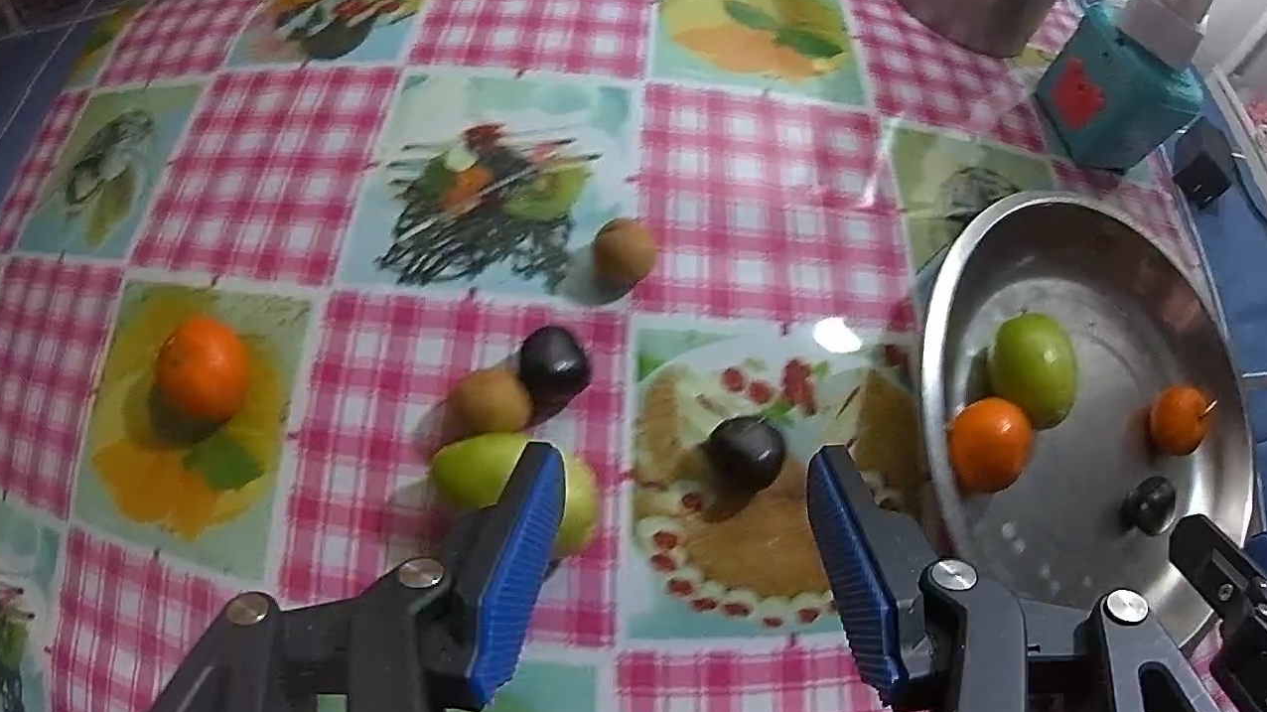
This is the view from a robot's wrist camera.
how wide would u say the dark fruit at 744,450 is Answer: 25 mm
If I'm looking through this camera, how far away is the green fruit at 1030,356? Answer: 210 mm
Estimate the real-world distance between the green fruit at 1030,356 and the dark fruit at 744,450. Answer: 120 mm
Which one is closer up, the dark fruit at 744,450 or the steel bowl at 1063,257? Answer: the dark fruit
